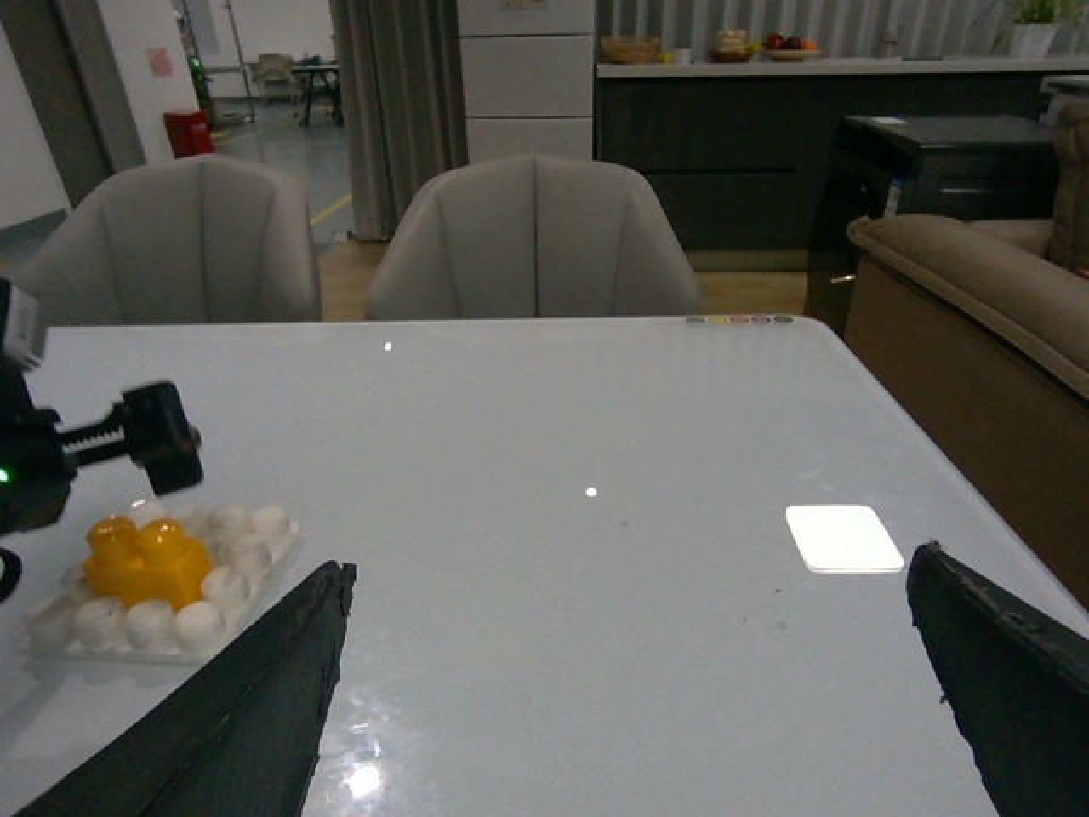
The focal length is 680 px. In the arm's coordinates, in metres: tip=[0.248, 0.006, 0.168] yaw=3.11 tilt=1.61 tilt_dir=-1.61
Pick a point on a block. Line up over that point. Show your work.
Block: pixel (147, 559)
Going straight down, the gripper lands: below the picture
Gap right in the picture ≈ -0.257 m
Gap up in the picture ≈ 0.245 m
Picture right, in the arm's axes = (cos(yaw), sin(yaw)) = (cos(3.11), sin(3.11)) = (-1.000, 0.032)
Picture up, in the arm's axes = (-sin(yaw), cos(yaw)) = (-0.032, -1.000)
Move = gap right × picture right + gap up × picture up = -0.257 × (-1.000, 0.032) + 0.245 × (-0.032, -1.000) = (0.249, -0.253) m
Goal = tip + move = (0.248, 0.006) + (0.249, -0.253) = (0.497, -0.247) m
Length of the move = √(0.249² + (-0.253)²) = 0.355 m
Already lined up (within 0.02 m)? 0.355 ≥ 0.02, so no
